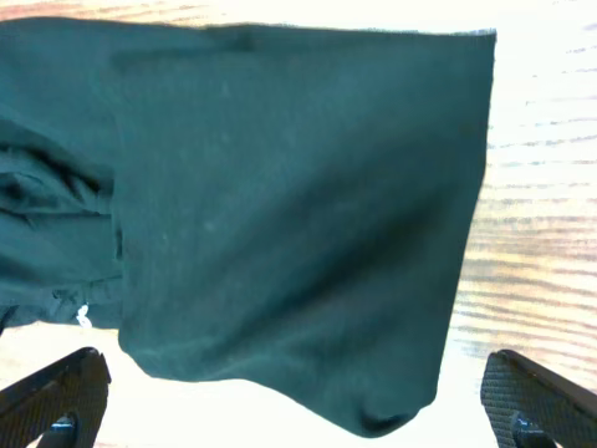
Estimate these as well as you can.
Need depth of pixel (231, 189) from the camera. 0.222 metres
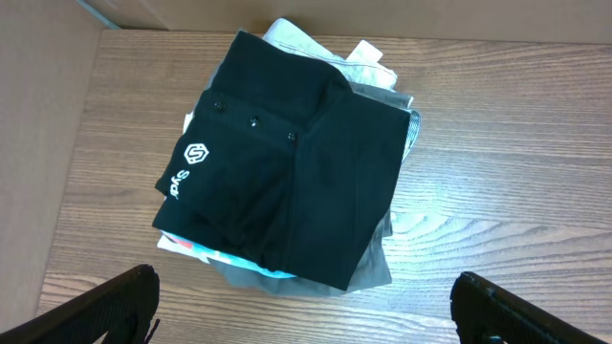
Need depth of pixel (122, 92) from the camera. 0.475 metres
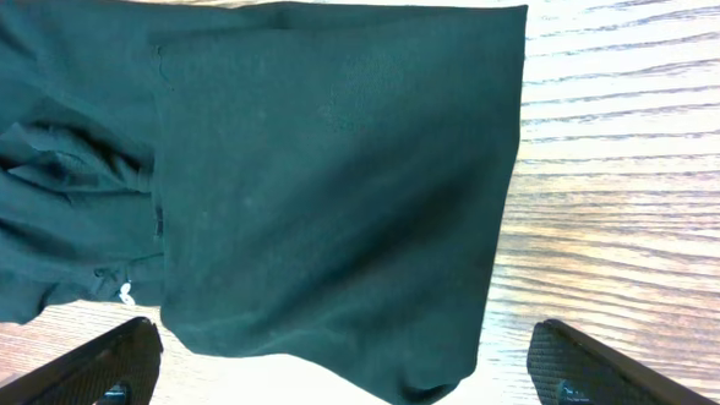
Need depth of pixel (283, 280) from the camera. 0.228 metres
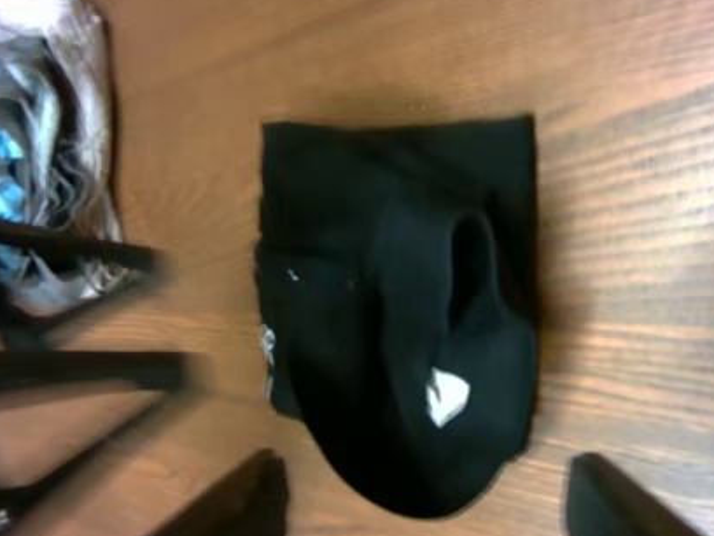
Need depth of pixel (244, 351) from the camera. 0.503 metres
